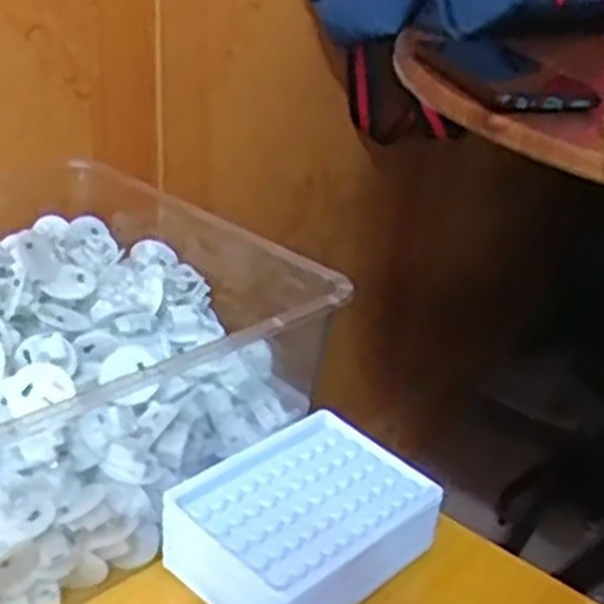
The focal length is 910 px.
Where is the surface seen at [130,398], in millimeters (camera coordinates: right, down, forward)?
(-93, 52, 496)

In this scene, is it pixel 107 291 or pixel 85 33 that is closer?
pixel 107 291

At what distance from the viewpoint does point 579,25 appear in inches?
29.48

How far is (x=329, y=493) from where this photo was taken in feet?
1.675

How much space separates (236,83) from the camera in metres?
0.820

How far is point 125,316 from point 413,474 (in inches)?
7.61

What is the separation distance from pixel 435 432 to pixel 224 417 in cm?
100.4

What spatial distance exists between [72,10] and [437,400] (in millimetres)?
949

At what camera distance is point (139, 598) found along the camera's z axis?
49.5cm

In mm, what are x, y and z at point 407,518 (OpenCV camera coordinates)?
(58, 120, 498)

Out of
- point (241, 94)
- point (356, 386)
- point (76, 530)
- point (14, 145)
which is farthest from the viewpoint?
point (356, 386)

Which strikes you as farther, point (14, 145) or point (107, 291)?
point (14, 145)

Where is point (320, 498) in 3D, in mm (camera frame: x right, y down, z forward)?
(10, 110, 506)

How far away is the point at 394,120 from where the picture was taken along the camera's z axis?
914mm

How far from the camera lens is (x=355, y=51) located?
871 mm

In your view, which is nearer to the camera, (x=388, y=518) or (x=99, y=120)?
(x=388, y=518)

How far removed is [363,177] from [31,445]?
624 mm

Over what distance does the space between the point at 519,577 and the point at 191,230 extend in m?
0.320

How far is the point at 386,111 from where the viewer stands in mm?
910

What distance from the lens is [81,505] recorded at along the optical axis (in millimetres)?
466

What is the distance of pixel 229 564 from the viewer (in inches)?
18.20

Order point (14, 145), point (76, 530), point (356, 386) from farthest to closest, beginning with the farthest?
1. point (356, 386)
2. point (14, 145)
3. point (76, 530)

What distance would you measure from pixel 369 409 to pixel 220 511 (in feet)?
2.571
